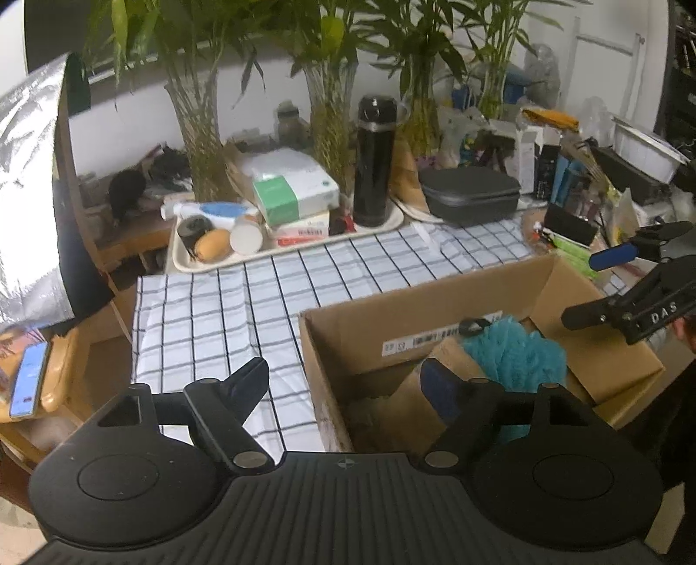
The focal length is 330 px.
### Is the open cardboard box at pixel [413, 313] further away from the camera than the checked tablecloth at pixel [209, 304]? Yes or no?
No.

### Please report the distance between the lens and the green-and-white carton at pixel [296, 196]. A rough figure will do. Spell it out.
Fifty-two centimetres.

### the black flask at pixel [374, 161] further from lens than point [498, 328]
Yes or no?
Yes.

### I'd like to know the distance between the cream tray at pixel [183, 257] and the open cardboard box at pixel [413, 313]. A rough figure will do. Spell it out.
Forty-four centimetres.

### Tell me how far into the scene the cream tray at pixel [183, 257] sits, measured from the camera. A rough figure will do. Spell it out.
Fifty-one centimetres.

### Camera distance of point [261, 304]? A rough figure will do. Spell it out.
Forty-six centimetres.

